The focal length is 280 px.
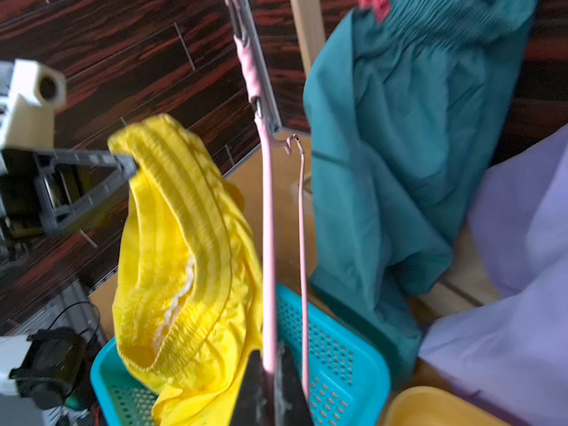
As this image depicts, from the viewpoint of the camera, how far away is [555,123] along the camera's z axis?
49.0 cm

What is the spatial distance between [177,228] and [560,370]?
11.22 inches

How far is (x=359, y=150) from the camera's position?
24.2 cm

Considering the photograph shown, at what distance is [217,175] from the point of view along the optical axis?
26.7 cm

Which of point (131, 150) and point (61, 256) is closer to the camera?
point (131, 150)

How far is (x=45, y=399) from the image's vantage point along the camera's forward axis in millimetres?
397

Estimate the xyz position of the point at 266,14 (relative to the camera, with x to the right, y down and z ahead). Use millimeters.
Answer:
(-49, -491, 731)

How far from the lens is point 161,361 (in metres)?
0.343

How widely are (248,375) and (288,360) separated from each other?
13 mm

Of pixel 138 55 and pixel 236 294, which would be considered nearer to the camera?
pixel 236 294

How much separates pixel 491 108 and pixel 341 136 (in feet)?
0.865

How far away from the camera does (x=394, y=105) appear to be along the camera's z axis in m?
0.267

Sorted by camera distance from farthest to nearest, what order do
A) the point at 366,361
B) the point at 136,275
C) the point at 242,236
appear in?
the point at 366,361 → the point at 136,275 → the point at 242,236

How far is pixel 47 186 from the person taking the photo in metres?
0.208

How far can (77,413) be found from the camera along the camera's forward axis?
18.13 inches

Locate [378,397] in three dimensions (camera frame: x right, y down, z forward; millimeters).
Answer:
(94, 172, 302)

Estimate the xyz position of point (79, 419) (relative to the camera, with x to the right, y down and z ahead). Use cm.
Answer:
(-34.1, 31.9, 45.4)

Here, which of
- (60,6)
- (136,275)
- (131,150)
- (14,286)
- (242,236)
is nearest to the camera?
(131,150)

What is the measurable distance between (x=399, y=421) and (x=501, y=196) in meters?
0.363

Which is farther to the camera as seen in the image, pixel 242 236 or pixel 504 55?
pixel 504 55

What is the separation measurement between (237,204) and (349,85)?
14.9 cm

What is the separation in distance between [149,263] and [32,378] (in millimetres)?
289

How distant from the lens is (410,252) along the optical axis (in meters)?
0.346
